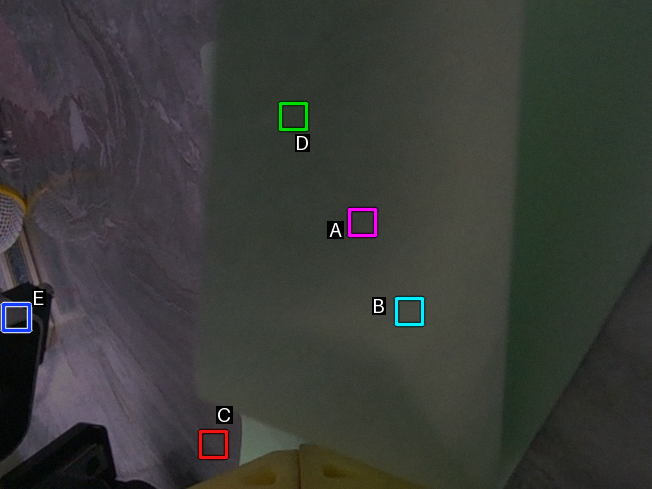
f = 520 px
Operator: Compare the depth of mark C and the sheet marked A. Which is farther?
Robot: Looks like mark C.
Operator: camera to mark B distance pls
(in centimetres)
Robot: Close to 7.1 cm.
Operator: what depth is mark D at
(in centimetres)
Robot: It's 8.4 cm away.
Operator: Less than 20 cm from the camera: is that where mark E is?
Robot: yes
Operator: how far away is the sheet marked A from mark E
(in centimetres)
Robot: It comes to 7.9 cm.
